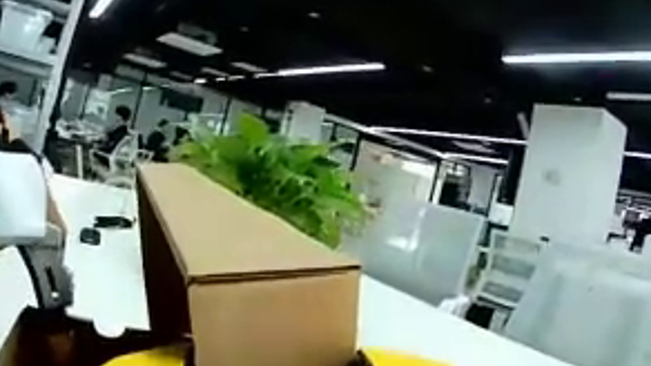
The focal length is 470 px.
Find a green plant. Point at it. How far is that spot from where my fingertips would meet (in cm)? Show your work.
Where the fingertips would meet: at (299, 332), depth ≈ 12.8 cm
Green plant: at (284, 177), depth ≈ 78.7 cm
Ahead = object depth − fingertip depth = 78.7 − 12.8 = 65.9 cm
Right of the fingertips ≈ 2.9 cm
Down from the fingertips ≈ 0.6 cm
Distance = √(ahead² + right² + down²) = √(65.9² + 2.9² + 0.6²) = 66.0 cm
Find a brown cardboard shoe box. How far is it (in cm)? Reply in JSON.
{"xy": [239, 286], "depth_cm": 9.8}
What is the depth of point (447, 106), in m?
5.230
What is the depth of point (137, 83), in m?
5.160
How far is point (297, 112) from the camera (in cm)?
534.0
